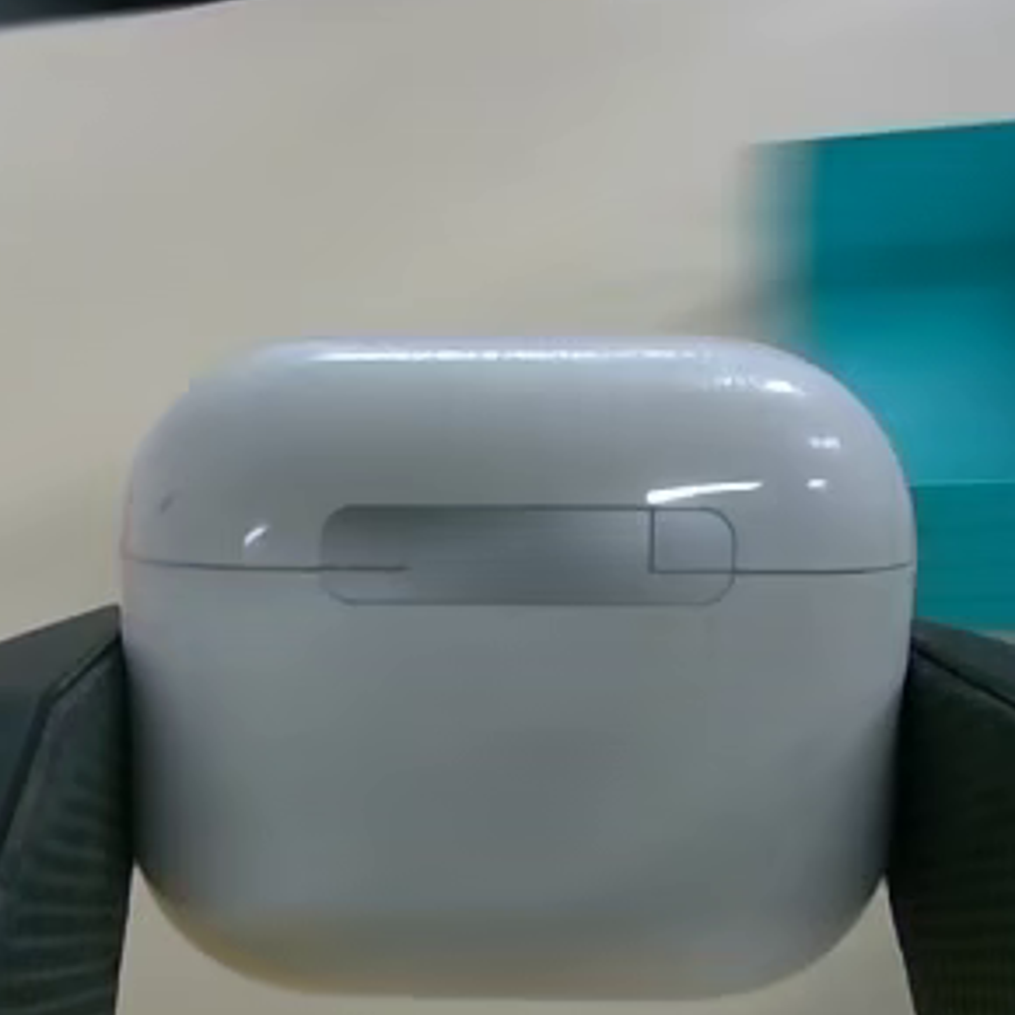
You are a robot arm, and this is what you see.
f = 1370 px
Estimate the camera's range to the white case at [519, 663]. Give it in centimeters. Depth: 9 centimeters.
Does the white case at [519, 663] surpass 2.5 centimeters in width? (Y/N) Y
